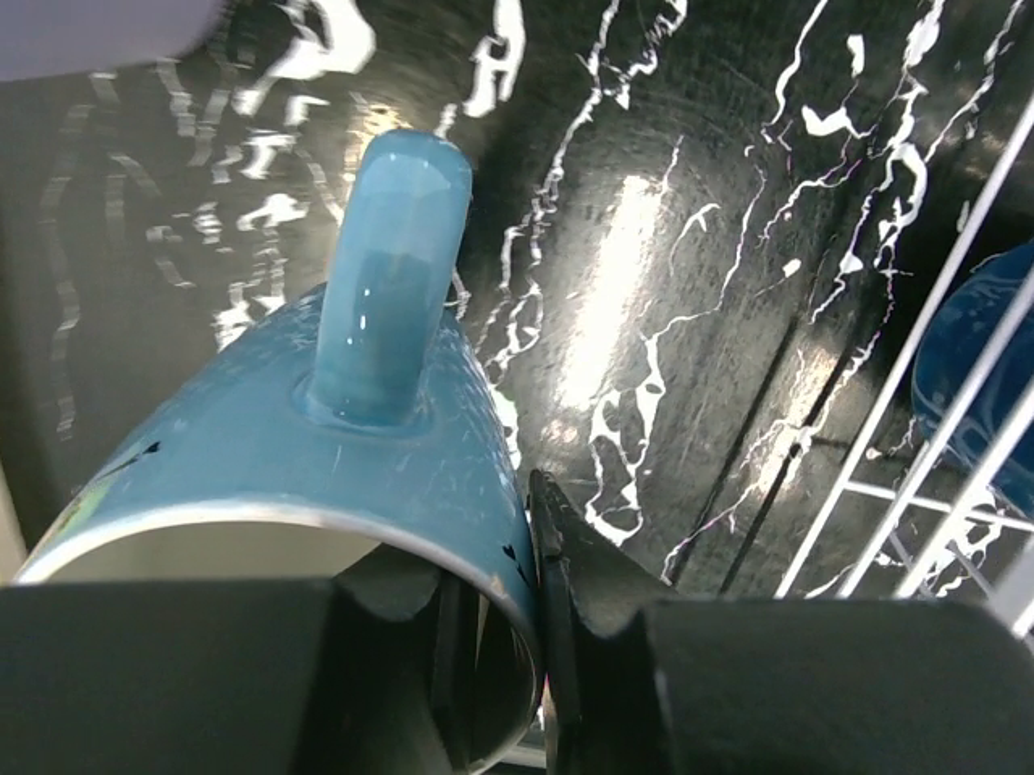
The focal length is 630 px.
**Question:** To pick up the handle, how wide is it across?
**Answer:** 1.6 cm.

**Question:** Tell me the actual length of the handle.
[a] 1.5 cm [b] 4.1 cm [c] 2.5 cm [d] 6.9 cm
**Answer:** [b]

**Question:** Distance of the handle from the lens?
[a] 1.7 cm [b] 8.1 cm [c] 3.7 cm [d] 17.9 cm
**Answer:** [b]

